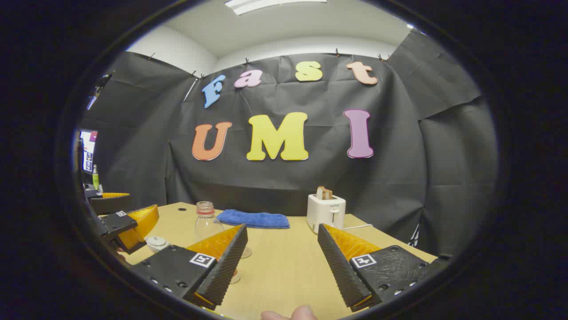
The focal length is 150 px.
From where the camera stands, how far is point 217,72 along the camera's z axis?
0.973 meters

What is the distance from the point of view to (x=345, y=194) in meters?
0.716

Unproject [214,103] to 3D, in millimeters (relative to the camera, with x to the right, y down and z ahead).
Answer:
(-524, -617, 927)

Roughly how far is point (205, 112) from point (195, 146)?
32.6 centimetres

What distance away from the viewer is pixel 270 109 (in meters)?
0.818

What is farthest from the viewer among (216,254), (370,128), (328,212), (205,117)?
(205,117)

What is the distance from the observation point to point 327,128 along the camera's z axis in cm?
73.8

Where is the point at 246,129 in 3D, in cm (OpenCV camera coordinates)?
(-22.6, -31.6, 85.2)

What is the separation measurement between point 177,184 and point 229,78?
42.27 inches

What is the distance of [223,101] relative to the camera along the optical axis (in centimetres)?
91.1

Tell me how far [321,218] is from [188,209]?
76.4 cm

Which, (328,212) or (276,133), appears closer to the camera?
(328,212)

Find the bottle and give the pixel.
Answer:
(205,222)

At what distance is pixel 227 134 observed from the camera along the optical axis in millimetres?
865

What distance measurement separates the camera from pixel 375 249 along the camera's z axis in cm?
7.8

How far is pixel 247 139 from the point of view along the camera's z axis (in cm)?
83.8

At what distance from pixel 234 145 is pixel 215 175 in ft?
0.806

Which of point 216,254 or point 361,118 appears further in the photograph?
point 361,118
